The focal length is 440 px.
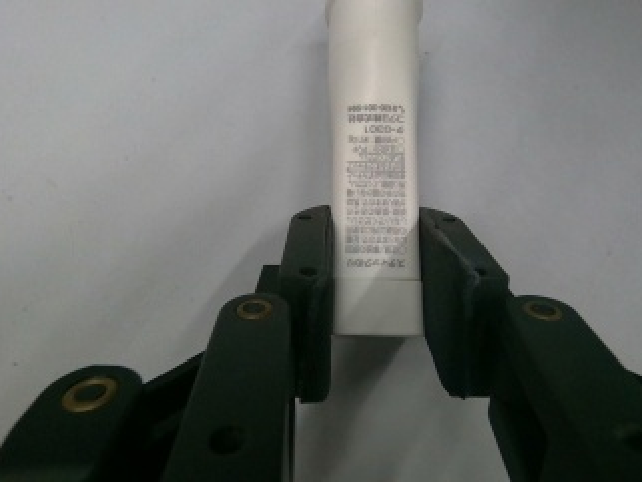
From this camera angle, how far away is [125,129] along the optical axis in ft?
0.391

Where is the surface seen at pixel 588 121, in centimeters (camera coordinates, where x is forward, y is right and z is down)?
(13.0, 8.3, -3.7)

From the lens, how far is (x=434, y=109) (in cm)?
12.7

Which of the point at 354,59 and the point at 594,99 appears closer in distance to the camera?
the point at 354,59

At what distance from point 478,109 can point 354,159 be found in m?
0.061

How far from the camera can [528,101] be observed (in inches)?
5.14

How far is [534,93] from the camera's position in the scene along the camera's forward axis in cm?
13.2

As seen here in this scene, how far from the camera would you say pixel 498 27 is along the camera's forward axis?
138mm

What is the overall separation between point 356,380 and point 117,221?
0.234ft

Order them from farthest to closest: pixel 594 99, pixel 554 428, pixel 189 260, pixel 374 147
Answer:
1. pixel 594 99
2. pixel 189 260
3. pixel 374 147
4. pixel 554 428

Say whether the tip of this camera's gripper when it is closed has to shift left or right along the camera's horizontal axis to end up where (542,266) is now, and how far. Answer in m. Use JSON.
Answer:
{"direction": "right", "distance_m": 0.045}

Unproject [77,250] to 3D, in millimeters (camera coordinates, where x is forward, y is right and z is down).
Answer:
(109, -60, 2)

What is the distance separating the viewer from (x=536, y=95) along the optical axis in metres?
0.131

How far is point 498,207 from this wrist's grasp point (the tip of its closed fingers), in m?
0.037

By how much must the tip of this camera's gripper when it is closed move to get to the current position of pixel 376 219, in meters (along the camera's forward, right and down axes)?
(-0.025, -0.005, -0.006)

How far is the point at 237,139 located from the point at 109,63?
43mm

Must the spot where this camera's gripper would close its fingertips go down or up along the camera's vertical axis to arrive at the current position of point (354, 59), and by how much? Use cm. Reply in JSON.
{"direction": "up", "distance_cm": 4.2}

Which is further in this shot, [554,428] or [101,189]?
[101,189]

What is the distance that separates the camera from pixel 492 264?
73 millimetres

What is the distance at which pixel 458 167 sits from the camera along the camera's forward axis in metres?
0.123

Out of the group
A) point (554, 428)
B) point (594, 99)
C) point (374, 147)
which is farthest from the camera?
point (594, 99)

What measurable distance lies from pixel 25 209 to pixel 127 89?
41 mm

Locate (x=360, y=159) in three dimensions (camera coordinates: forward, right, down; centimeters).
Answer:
(8.9, 0.8, -1.7)

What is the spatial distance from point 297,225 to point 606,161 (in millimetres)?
102

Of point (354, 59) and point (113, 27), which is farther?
point (113, 27)

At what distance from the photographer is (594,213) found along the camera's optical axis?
122 mm

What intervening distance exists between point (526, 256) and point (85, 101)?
0.418 ft
